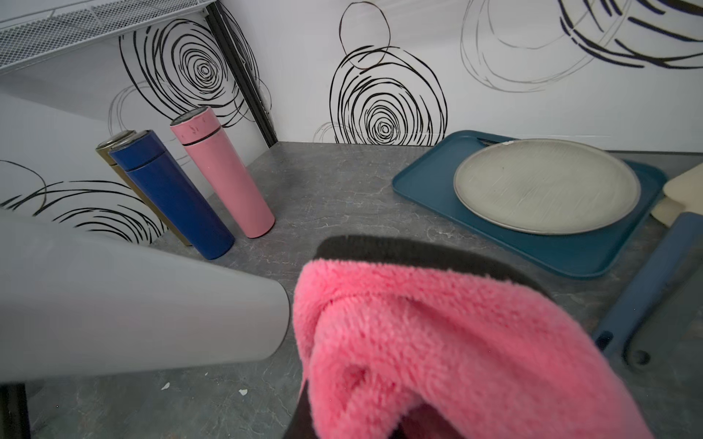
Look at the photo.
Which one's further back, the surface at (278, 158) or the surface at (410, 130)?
The surface at (278, 158)
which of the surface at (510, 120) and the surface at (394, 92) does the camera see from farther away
The surface at (394, 92)
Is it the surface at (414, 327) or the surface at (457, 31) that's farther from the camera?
The surface at (457, 31)
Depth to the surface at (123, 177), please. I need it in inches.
16.8 inches
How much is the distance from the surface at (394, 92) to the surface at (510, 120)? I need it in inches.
9.4 inches
